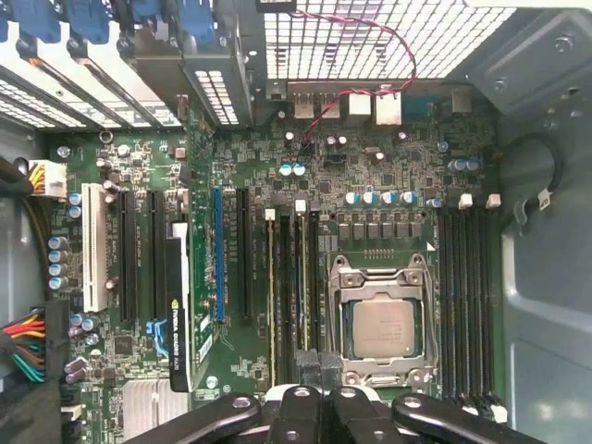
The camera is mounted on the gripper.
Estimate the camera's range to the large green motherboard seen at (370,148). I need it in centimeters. Approx. 26.1 cm.
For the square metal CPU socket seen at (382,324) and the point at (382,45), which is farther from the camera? The square metal CPU socket seen at (382,324).
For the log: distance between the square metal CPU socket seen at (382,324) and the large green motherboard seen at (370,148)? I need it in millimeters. Approx. 124 mm.
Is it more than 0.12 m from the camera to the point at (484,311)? Yes.
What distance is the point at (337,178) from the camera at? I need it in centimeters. Approx. 26.3 cm.
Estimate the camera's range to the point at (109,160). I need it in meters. Approx. 0.256 m.
